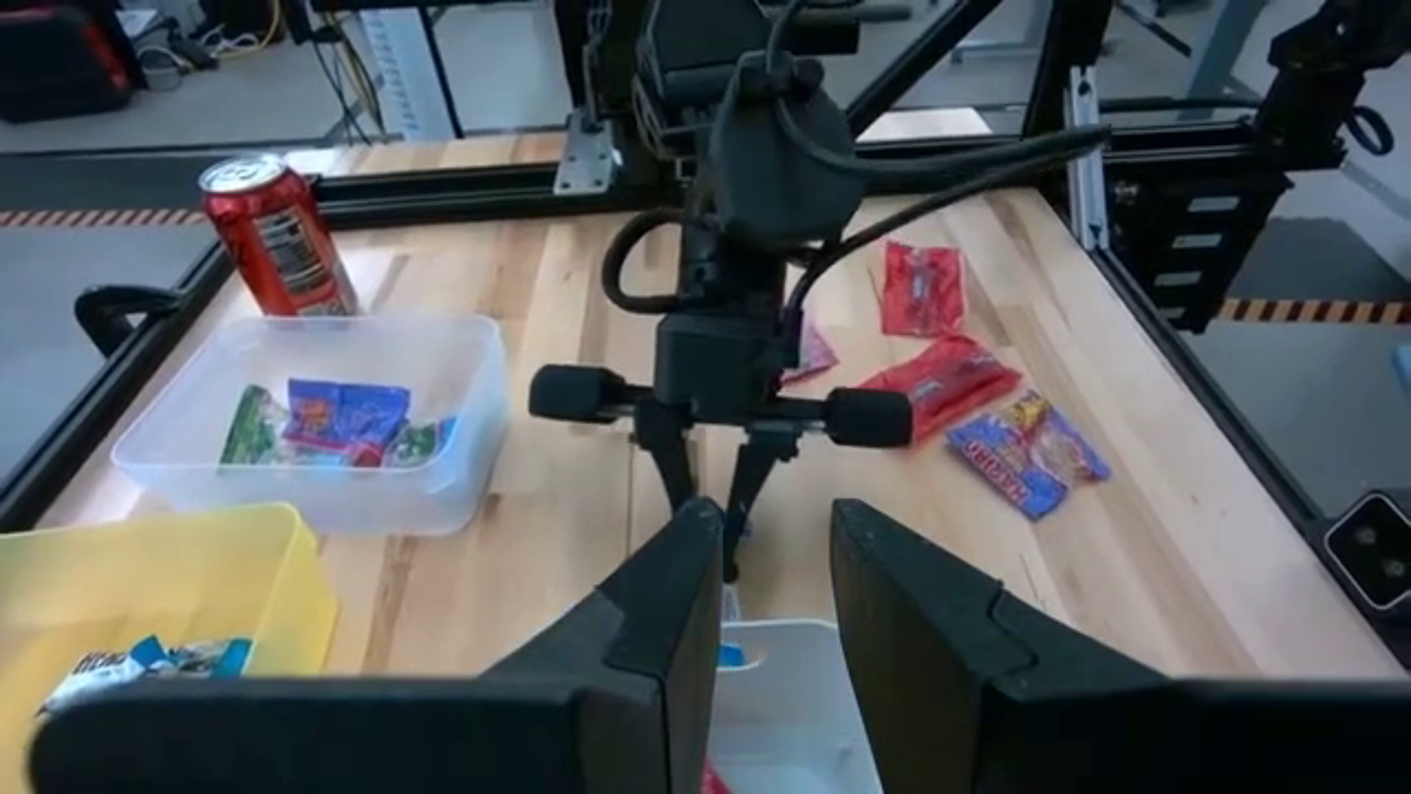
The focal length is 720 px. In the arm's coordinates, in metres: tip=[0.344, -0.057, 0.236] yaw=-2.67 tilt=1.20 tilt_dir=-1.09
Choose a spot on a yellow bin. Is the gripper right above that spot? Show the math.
Yellow bin: pixel (192, 576)
Spot straight below the gripper: below the image
Offset right in the image: about -0.284 m
Offset up in the image: about 0.147 m
Image right, in the arm's axes = (cos(yaw), sin(yaw)) = (cos(-2.67), sin(-2.67)) = (-0.891, -0.454)
Image up, in the arm's axes = (-sin(yaw), cos(yaw)) = (0.454, -0.891)
Move = offset right * image right + offset up * image up = -0.284 * (-0.891, -0.454) + 0.147 * (0.454, -0.891) = (0.320, -0.002) m
New position = tip + move = (0.344, -0.057) + (0.320, -0.002) = (0.664, -0.059) m
Length of the move = sqrt(0.320^2 + (-0.002)^2) = 0.320 m
Lined up (within 0.02 m)? 0.320 >= 0.02, so no
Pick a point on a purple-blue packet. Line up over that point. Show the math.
Purple-blue packet: pixel (1021, 444)
Spot straight below the gripper: below the image
Offset right in the image: about 0.170 m
Offset up in the image: about 0.237 m
Image right, in the arm's axes = (cos(yaw), sin(yaw)) = (cos(-2.67), sin(-2.67)) = (-0.891, -0.454)
Image up, in the arm's axes = (-sin(yaw), cos(yaw)) = (0.454, -0.891)
Move = offset right * image right + offset up * image up = 0.170 * (-0.891, -0.454) + 0.237 * (0.454, -0.891) = (-0.044, -0.288) m
New position = tip + move = (0.344, -0.057) + (-0.044, -0.288) = (0.300, -0.345) m
Length of the move = sqrt((-0.044)^2 + (-0.288)^2) = 0.291 m
Lined up before the move (within 0.02 m)? 0.291 >= 0.02, so no
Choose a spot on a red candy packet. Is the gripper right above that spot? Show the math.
Red candy packet: pixel (825, 360)
Spot straight below the gripper: below the image
Offset right in the image: about 0.062 m
Offset up in the image: about 0.323 m
Image right, in the arm's axes = (cos(yaw), sin(yaw)) = (cos(-2.67), sin(-2.67)) = (-0.891, -0.454)
Image up, in the arm's axes = (-sin(yaw), cos(yaw)) = (0.454, -0.891)
Move = offset right * image right + offset up * image up = 0.062 * (-0.891, -0.454) + 0.323 * (0.454, -0.891) = (0.091, -0.316) m
New position = tip + move = (0.344, -0.057) + (0.091, -0.316) = (0.435, -0.373) m
Length of the move = sqrt(0.091^2 + (-0.316)^2) = 0.329 m
Lined up (within 0.02 m)? 0.329 >= 0.02, so no
